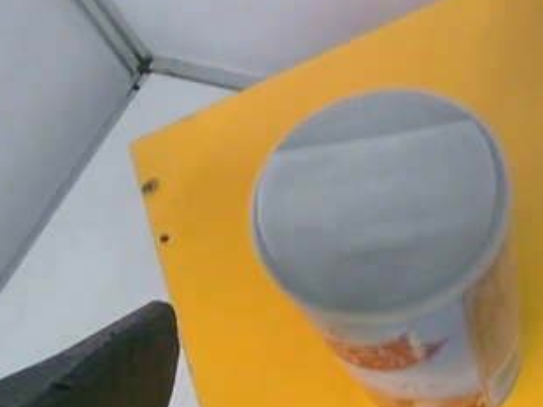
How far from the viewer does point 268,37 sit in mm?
807

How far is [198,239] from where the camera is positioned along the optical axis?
332 mm

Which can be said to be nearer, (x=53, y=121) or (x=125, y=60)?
(x=53, y=121)

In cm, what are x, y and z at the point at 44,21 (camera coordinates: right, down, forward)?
(-26.4, -21.3, 87.1)

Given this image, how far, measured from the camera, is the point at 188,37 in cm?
89.6

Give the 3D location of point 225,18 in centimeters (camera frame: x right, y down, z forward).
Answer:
(-5.1, -21.3, 82.1)

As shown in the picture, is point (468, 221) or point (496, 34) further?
point (496, 34)

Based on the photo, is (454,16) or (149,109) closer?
(454,16)

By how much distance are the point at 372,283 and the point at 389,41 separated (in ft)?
0.75

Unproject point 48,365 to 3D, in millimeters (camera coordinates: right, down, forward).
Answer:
(-34, 25, 112)

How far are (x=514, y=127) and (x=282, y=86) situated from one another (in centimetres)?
12.4

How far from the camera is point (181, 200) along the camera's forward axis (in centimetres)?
34.8

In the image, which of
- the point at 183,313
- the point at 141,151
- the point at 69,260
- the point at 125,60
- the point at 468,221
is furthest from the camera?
the point at 125,60

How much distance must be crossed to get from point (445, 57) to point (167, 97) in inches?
24.56

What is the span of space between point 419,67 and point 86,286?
1.817 feet

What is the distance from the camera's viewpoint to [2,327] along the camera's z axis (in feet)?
2.64

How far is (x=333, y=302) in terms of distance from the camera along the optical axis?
15.9 centimetres

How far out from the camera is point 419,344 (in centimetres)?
16.8

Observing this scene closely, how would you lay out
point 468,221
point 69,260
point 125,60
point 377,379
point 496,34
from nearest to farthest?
point 468,221
point 377,379
point 496,34
point 69,260
point 125,60

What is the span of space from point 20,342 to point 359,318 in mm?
702

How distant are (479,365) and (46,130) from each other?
0.80 metres

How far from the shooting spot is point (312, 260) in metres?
0.17

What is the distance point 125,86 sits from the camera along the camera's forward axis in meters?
0.99
